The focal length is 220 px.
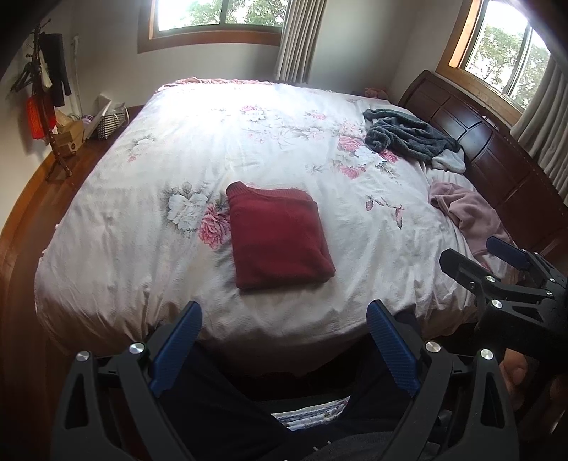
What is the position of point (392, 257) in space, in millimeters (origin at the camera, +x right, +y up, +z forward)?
(323, -48, 594)

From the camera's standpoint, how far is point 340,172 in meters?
0.801

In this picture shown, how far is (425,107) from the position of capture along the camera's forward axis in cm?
124.3

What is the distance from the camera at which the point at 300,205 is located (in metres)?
0.583

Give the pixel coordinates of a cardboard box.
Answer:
(69,136)

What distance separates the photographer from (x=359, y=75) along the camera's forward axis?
5.450ft

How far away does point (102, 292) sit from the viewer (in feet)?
1.224

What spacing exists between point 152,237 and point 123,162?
1.530 feet

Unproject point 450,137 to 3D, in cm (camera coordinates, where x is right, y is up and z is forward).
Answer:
(105.5, 65.9, 97.0)

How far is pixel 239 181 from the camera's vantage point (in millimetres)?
613

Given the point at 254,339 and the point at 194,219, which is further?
the point at 194,219

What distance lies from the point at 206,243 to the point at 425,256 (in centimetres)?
67.3

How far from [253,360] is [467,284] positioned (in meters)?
0.530

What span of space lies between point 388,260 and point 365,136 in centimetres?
78.1

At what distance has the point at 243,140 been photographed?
0.861m

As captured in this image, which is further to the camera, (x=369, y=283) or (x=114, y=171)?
(x=114, y=171)

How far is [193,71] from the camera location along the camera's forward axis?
1.539 m

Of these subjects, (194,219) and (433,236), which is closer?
(194,219)
